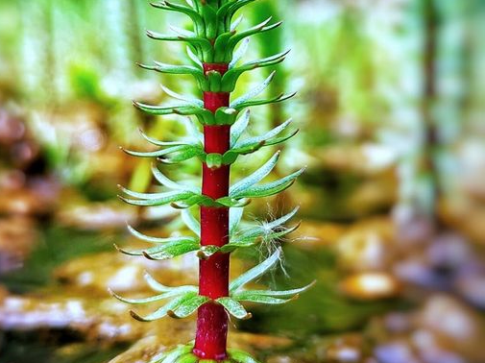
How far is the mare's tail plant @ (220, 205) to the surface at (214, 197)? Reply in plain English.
roughly 0.003 m
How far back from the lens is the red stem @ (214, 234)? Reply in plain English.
Roughly 0.295 m from the viewpoint.
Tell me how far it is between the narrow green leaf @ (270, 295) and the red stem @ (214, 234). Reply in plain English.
0.023 m
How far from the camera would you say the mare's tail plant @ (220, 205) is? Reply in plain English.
It's roughly 0.293 m from the lens.
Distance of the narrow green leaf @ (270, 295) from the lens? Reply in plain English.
Roughly 0.291 m.
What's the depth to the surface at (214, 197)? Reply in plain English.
0.294 m or so.
